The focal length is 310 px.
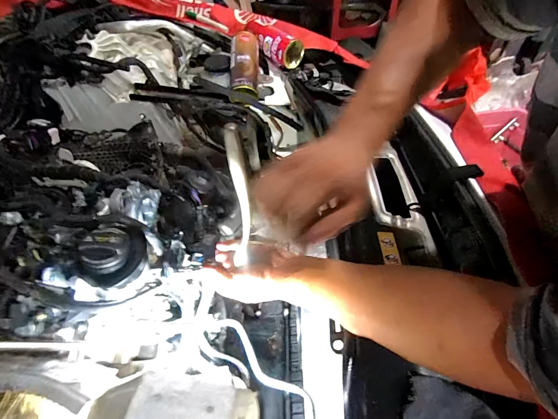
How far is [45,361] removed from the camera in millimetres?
330

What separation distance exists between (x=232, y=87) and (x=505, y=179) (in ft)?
1.850

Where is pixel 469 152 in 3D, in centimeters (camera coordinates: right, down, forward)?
(35.8, -10.6, 57.8)

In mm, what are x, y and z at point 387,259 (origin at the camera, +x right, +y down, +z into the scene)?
(158, 73, 451)

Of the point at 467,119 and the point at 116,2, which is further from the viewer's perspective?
the point at 116,2

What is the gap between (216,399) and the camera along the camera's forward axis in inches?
11.58

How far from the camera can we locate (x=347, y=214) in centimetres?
26.5

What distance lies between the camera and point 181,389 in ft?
0.955

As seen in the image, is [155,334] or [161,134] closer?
[155,334]

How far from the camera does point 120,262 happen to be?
14.35 inches

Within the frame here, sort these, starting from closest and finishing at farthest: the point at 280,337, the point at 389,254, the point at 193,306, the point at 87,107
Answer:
the point at 389,254 < the point at 193,306 < the point at 87,107 < the point at 280,337

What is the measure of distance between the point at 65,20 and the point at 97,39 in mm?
72

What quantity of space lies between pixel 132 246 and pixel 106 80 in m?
0.496

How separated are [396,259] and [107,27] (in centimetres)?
85.4

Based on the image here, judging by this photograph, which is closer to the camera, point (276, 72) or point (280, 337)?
point (276, 72)

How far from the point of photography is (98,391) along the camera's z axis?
0.309 meters

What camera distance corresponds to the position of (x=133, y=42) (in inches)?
32.19

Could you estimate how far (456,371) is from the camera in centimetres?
23.6

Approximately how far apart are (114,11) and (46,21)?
0.256m

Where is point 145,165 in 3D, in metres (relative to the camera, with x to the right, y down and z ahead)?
(-0.268, -0.088, 0.628)

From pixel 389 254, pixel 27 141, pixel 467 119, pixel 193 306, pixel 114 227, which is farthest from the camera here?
pixel 27 141

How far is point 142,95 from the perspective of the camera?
0.732m

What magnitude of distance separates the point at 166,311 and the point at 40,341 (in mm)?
176
